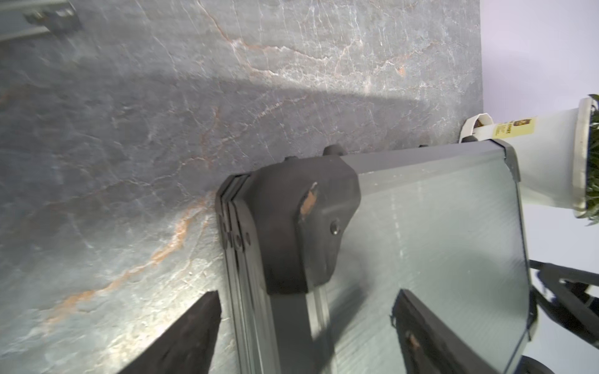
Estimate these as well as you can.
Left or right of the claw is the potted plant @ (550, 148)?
Looks like right.
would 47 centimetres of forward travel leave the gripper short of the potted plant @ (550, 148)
Nope.
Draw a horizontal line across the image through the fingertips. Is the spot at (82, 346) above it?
Nope.
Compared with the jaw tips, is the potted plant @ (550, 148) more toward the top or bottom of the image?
The potted plant @ (550, 148) is nearer the top of the image than the jaw tips.
